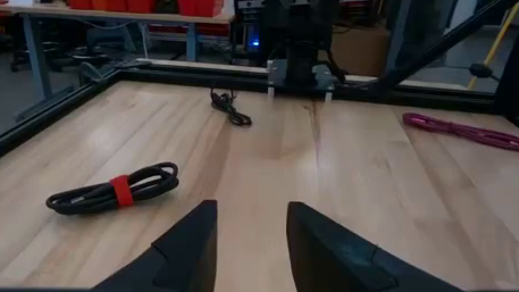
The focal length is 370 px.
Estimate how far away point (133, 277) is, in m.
0.06
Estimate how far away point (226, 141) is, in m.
0.52
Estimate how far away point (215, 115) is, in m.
0.61
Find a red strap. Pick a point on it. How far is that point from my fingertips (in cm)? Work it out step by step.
Where the fingertips would meet: pixel (259, 222), depth ≈ 11.0 cm
Red strap: pixel (123, 192), depth ≈ 36.1 cm
Forward = object depth − fingertip depth = 36.1 − 11.0 = 25.1 cm
Right of the fingertips ≈ -11.0 cm
Down from the fingertips ≈ 1.5 cm
Total distance = √(forward² + right² + down²) = √(25.1² + (-11.0)² + 1.5²) = 27.4 cm
